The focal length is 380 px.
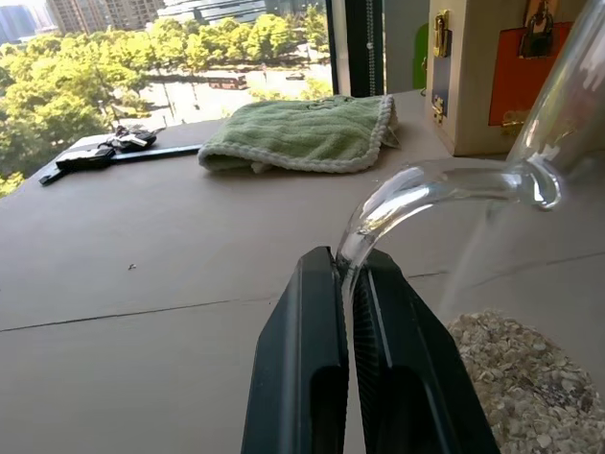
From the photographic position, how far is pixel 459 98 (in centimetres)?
30.2

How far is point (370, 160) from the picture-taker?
0.334 meters

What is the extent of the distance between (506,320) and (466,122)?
0.208 m

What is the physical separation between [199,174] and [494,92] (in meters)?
0.271

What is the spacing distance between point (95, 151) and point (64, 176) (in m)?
0.050

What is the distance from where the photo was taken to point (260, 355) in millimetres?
65

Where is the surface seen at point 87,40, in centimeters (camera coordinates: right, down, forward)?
(-53.6, -46.5, 92.7)

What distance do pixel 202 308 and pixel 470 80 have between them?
263 mm

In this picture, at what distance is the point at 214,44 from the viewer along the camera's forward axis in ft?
3.219

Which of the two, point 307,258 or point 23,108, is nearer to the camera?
point 307,258

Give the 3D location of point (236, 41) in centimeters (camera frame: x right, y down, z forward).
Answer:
(-17.5, -48.8, 98.8)

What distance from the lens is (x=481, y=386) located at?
0.437 ft

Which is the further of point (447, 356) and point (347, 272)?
point (347, 272)

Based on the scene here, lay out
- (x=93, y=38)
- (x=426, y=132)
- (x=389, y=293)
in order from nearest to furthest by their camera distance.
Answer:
1. (x=389, y=293)
2. (x=426, y=132)
3. (x=93, y=38)

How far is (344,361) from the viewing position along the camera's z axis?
62mm

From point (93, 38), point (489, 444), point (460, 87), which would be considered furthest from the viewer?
point (93, 38)

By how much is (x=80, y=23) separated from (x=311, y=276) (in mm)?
1117

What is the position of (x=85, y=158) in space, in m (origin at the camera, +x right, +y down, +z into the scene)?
(-0.250, -0.079, 0.430)

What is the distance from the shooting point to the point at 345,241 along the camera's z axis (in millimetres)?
87

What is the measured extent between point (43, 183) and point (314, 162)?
1.041 feet

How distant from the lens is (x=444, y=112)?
13.24 inches

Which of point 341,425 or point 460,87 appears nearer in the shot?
point 341,425

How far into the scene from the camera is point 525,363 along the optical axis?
0.139m
